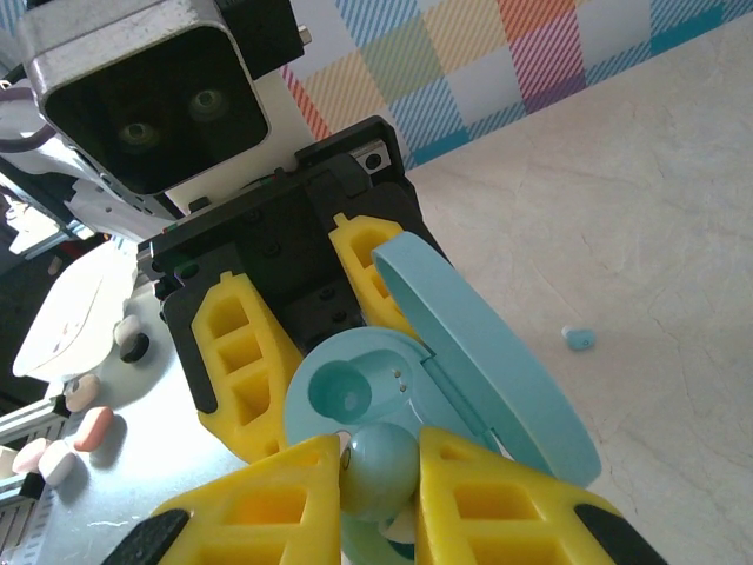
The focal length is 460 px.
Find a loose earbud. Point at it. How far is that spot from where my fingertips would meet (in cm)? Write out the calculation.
Where the fingertips would meet: pixel (378, 458), depth ≈ 9.3 cm
Loose earbud: pixel (577, 339), depth ≈ 39.6 cm
Forward = object depth − fingertip depth = 39.6 − 9.3 = 30.3 cm
Right of the fingertips ≈ 17.6 cm
Down from the fingertips ≈ 1.3 cm
Total distance = √(forward² + right² + down²) = √(30.3² + 17.6² + 1.3²) = 35.1 cm
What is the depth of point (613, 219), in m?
0.456
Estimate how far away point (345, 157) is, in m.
0.148
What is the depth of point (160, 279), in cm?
15.4
